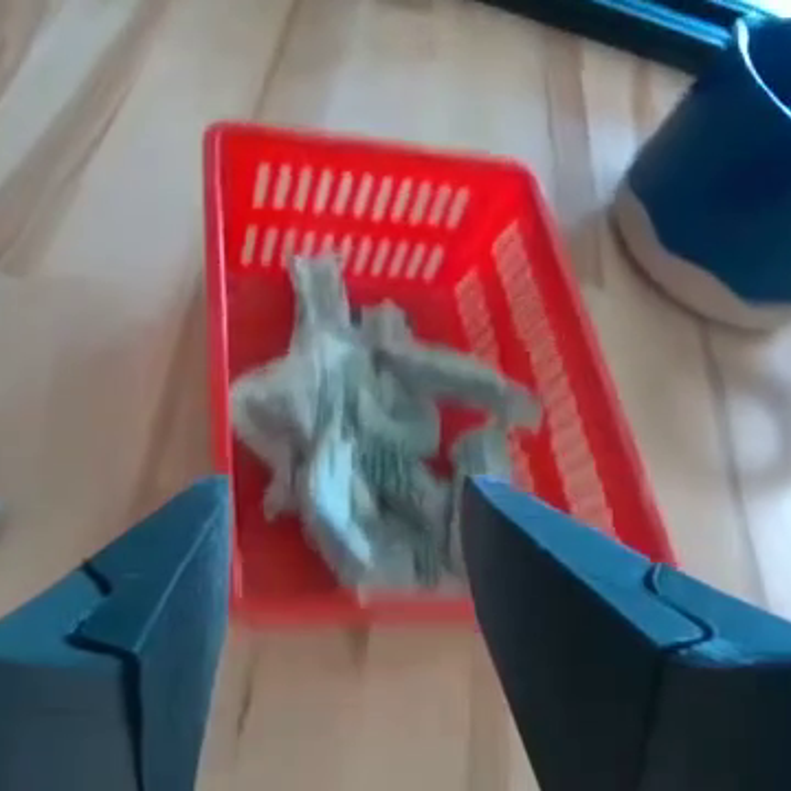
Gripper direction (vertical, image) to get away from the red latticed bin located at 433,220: down.
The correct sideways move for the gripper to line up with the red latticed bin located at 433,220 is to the right.
